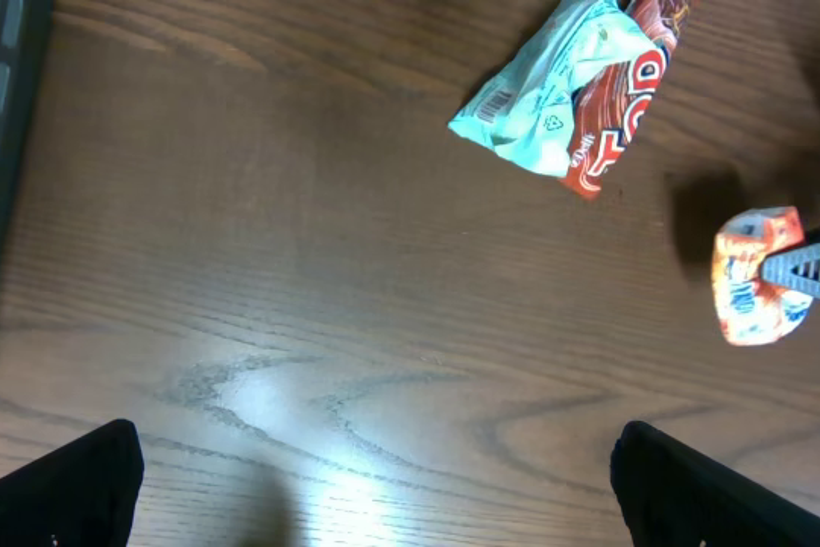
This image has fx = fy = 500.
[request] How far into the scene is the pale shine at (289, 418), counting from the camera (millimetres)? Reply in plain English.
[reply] The pale shine at (289, 418) sits about 337 millimetres away.
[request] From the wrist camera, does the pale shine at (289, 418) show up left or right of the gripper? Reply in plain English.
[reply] Left, no doubt.
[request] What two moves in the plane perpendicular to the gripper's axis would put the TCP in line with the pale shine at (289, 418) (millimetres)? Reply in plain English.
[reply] The alignment correction needed for the pale shine at (289, 418) in the gripper's frame is 59 millimetres to the left and 165 millimetres down.
